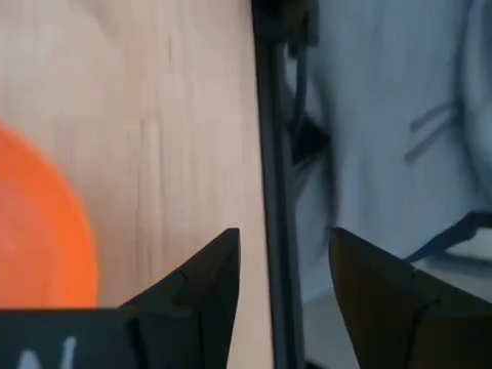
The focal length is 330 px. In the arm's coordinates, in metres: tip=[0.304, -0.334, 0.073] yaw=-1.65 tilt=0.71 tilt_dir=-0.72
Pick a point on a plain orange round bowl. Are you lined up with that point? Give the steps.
Plain orange round bowl: at (11, 257)
Spot straight below the gripper: (210, 249)
Gap right in the picture ≈ -0.087 m
Gap up in the picture ≈ -0.005 m
Picture right, in the arm's axes = (cos(yaw), sin(yaw)) = (cos(-1.65), sin(-1.65)) = (-0.079, -0.997)
Picture up, in the arm's axes = (-sin(yaw), cos(yaw)) = (0.997, -0.079)
Move = gap right × picture right + gap up × picture up = -0.087 × (-0.079, -0.997) + (-0.005) × (0.997, -0.079) = (0.002, 0.087) m
Target = tip + move = (0.304, -0.334) + (0.002, 0.087) = (0.306, -0.247) m
Distance to move = √(0.002² + 0.087²) = 0.087 m
Lined up (within 0.02 m)? 0.087 ≥ 0.02, so no
